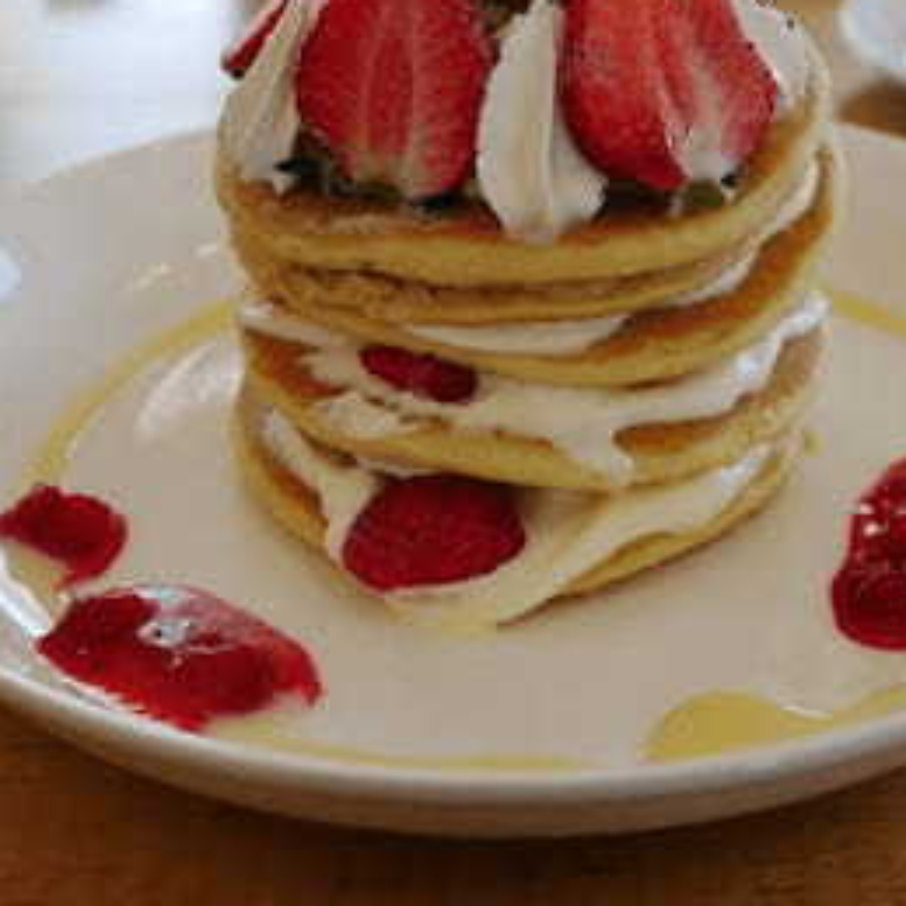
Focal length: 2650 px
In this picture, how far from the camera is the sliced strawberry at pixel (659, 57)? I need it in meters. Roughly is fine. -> approx. 0.46 meters
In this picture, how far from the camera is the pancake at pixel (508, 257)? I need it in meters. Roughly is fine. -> approx. 0.46 meters
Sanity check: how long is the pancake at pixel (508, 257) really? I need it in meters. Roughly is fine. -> approx. 0.10 meters
